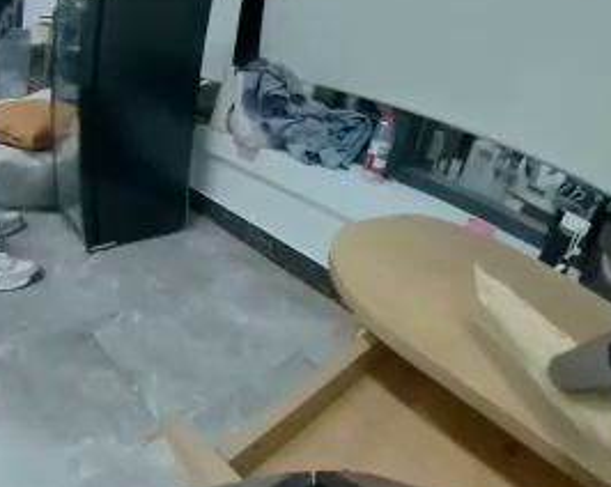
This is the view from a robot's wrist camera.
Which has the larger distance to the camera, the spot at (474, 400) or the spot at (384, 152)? The spot at (384, 152) is the farther one.
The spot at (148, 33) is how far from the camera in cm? 92.7 centimeters.
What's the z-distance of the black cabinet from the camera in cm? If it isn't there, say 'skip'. Roughly 96.1 centimeters from the viewpoint.
